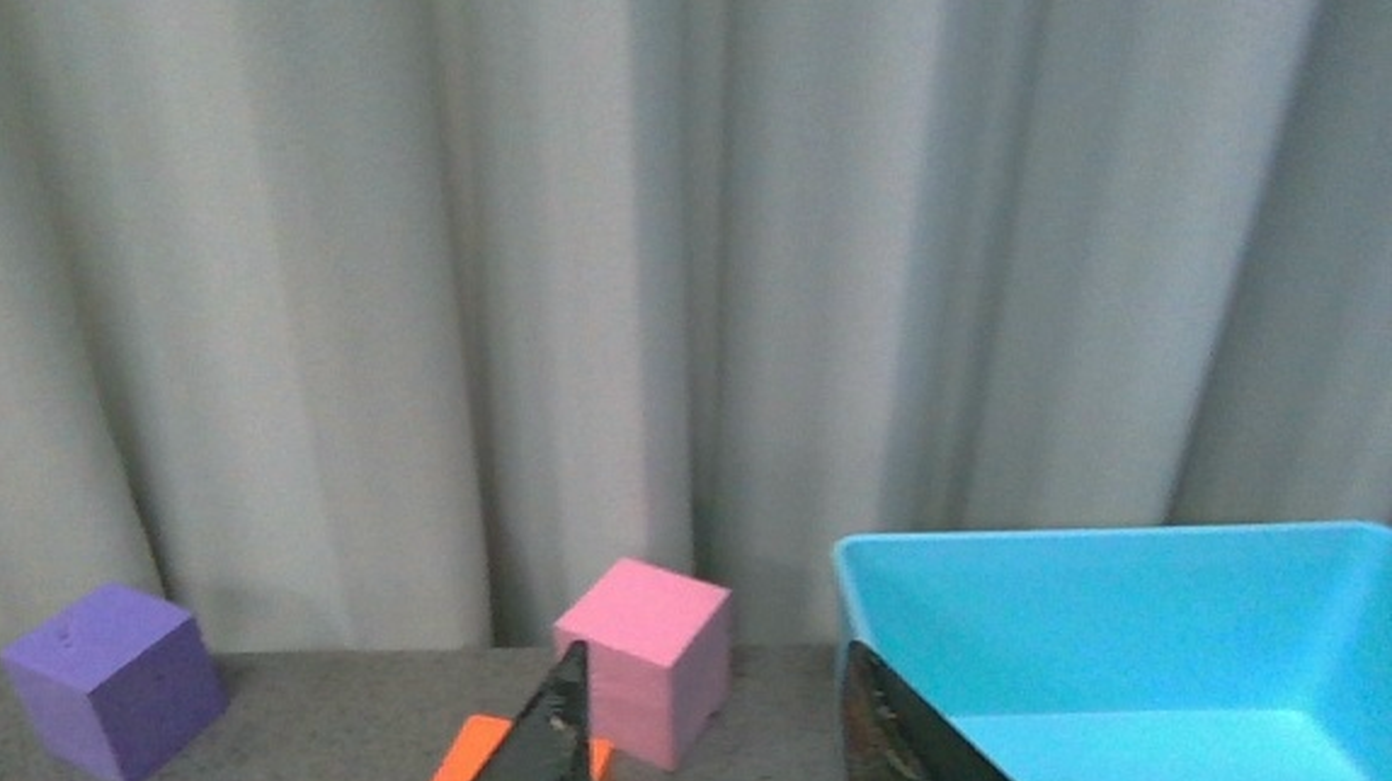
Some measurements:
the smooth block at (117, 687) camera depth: 416 mm
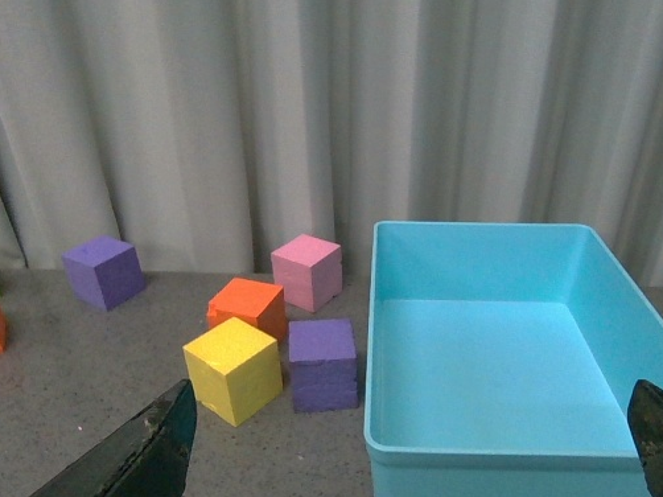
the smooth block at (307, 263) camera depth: 591 mm
